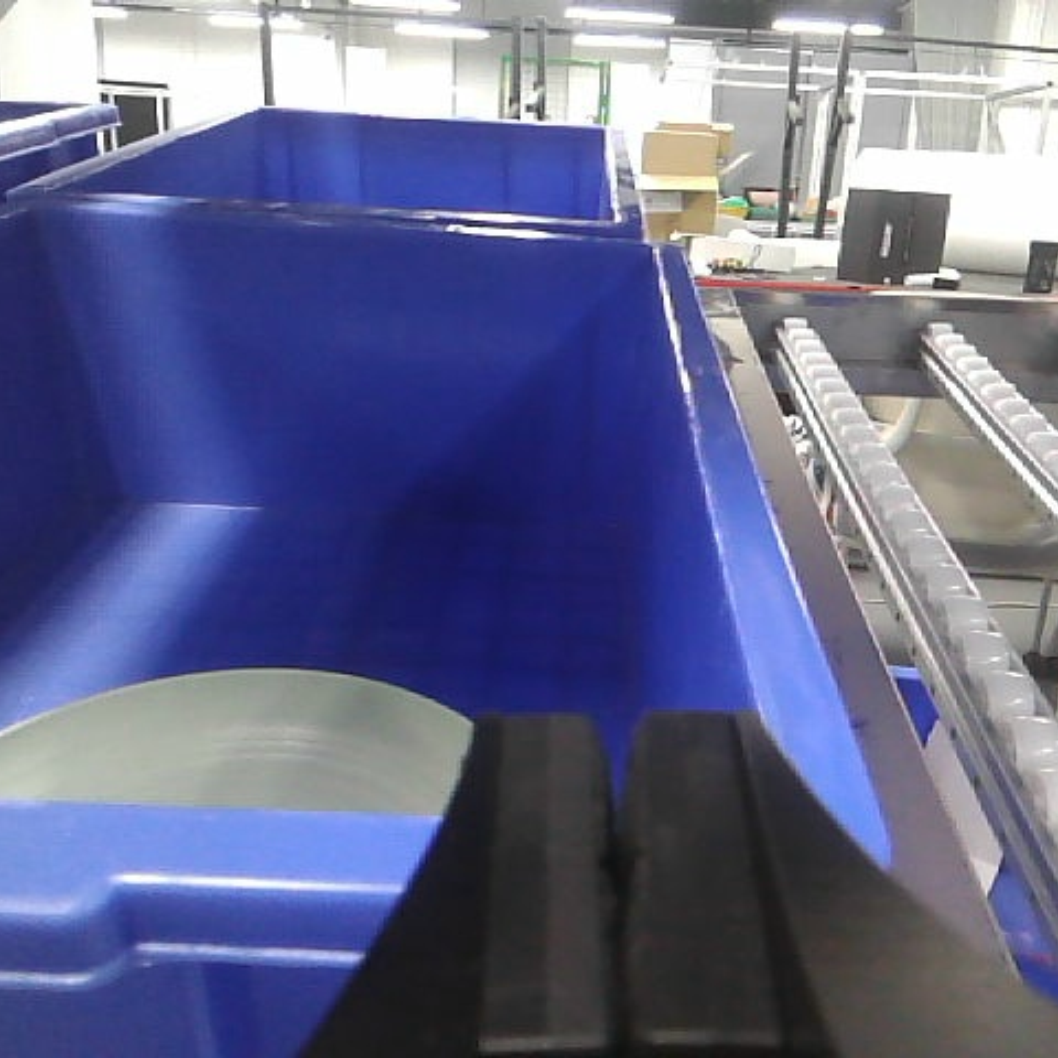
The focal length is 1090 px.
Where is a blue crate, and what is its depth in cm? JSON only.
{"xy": [501, 175], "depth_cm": 99.8}
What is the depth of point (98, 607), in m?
0.533
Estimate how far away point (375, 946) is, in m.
0.079
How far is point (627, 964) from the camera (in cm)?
7.8
